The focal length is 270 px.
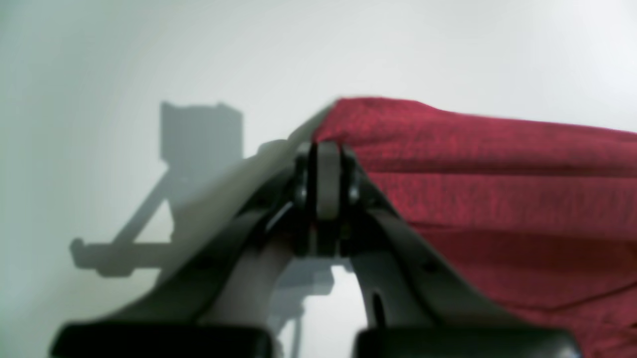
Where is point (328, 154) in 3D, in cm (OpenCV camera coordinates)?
(0.2, -1.0, 10.1)

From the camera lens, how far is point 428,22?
15.6 centimetres

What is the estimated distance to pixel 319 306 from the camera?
0.483 ft

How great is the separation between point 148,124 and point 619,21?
0.944 ft

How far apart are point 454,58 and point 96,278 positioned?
237mm

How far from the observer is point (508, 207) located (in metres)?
0.141

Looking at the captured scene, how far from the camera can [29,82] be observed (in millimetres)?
150

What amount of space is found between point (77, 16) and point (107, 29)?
0.020 metres

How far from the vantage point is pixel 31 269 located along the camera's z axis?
14.8cm

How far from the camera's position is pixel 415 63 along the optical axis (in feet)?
0.508

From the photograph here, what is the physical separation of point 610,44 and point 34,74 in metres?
0.338

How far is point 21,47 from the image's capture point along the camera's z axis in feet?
0.493

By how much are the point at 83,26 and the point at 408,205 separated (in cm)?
20.7

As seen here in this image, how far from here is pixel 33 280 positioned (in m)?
0.148

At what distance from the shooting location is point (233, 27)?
0.155 metres

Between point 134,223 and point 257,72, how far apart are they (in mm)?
109

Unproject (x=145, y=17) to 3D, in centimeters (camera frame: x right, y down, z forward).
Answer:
(-10.1, -9.4, 15.2)

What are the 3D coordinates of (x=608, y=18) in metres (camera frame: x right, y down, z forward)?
(0.173, -0.099, 0.159)
